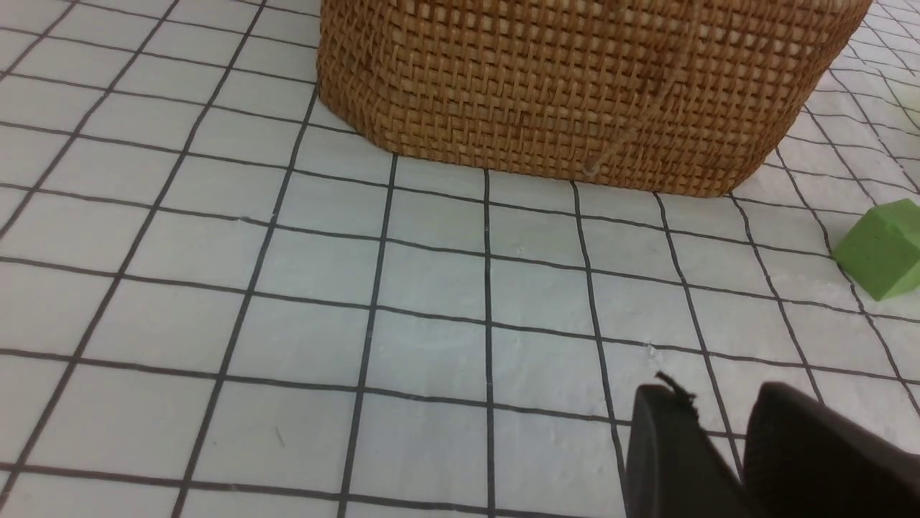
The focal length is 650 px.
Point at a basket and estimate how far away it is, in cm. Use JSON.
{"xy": [575, 85], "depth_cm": 30.9}
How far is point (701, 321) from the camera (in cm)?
29.2
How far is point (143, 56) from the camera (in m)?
0.351
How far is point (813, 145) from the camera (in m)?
0.431
